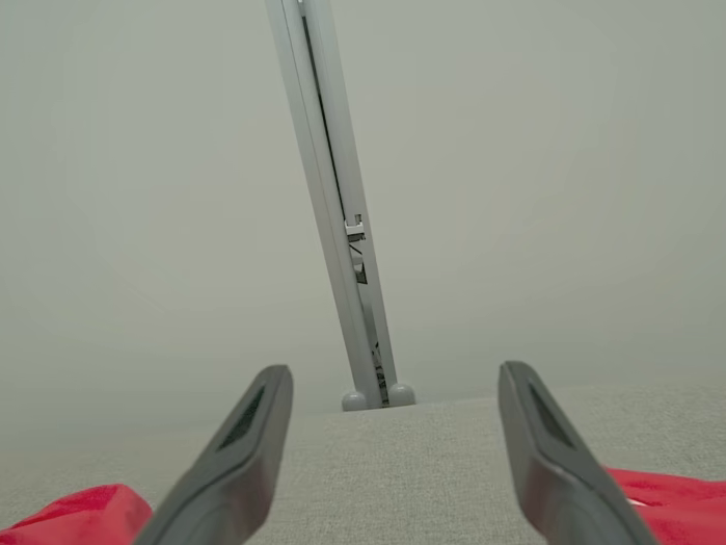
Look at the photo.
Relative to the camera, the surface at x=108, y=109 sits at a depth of 687 mm.
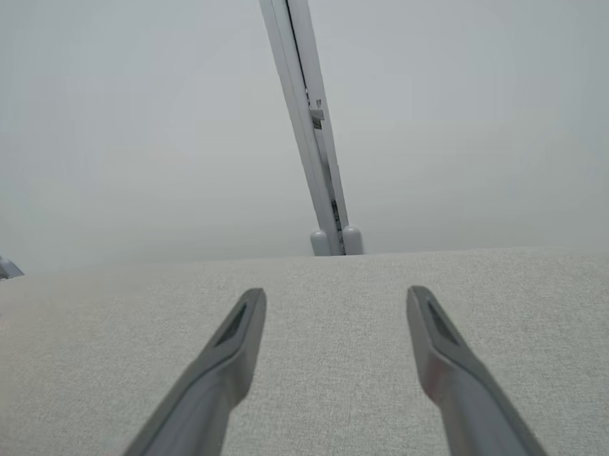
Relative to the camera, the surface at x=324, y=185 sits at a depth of 716 mm.
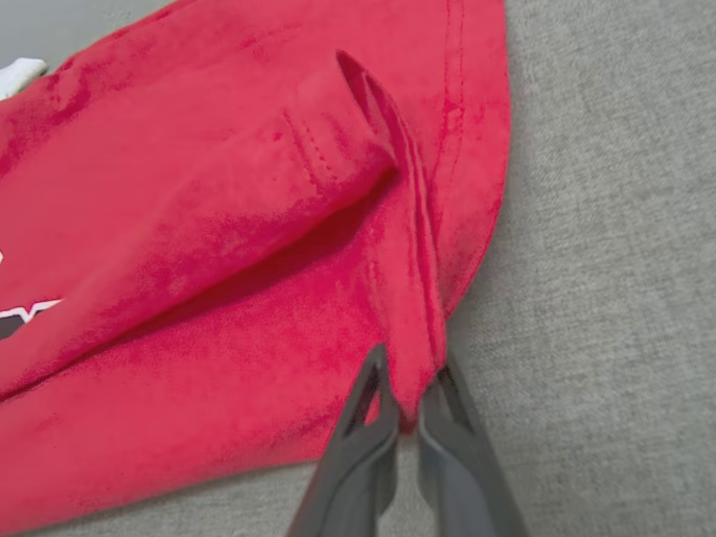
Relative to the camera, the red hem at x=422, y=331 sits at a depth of 103 mm.
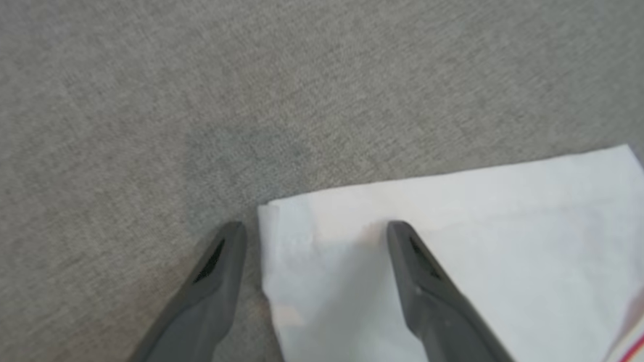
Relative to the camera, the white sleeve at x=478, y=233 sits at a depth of 128 mm.
